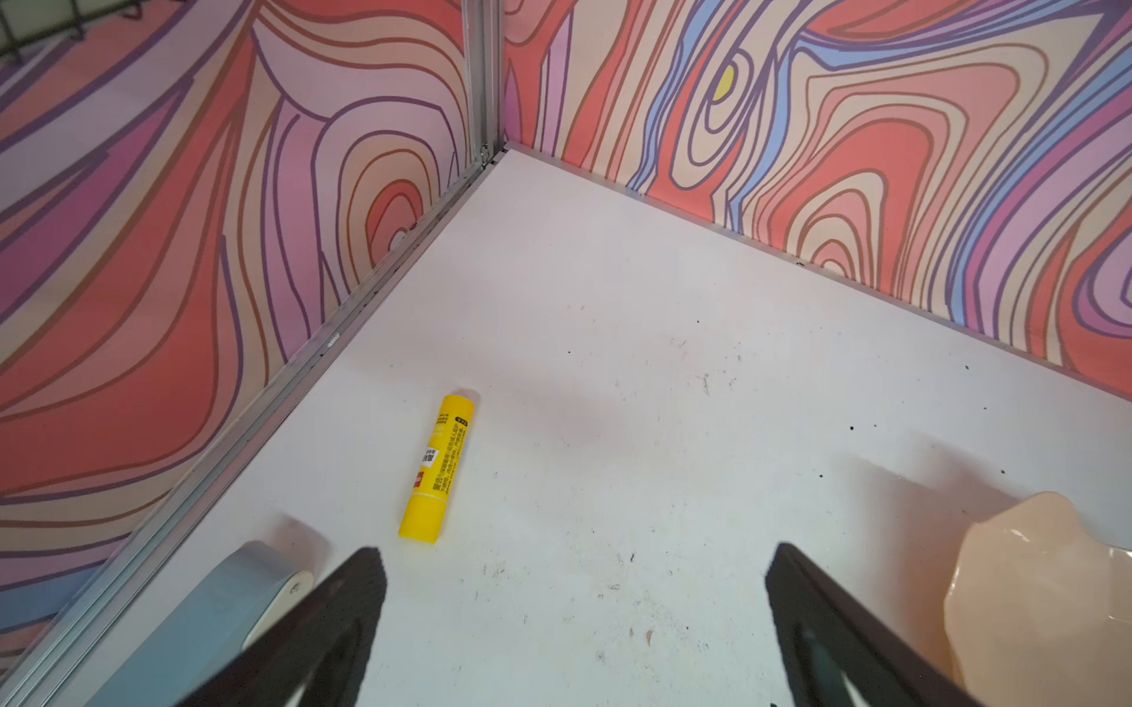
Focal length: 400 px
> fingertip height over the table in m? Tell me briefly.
The tips are 0.206 m up.
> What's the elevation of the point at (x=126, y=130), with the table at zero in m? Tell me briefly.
It's 0.159 m up.
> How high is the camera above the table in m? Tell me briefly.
The camera is at 0.311 m.
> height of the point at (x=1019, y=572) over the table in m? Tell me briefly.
It's 0.027 m up.
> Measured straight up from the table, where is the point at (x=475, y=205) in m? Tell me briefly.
Its height is 0.000 m.
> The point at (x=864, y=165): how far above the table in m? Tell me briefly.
Its height is 0.102 m.
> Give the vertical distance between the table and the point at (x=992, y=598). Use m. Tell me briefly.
It's 0.019 m up.
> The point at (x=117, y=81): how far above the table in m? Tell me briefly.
Its height is 0.177 m.
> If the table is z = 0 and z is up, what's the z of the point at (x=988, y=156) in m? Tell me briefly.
It's 0.144 m up.
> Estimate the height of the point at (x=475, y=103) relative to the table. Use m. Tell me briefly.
Its height is 0.030 m.
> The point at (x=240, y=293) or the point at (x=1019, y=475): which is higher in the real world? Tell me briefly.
The point at (x=240, y=293) is higher.
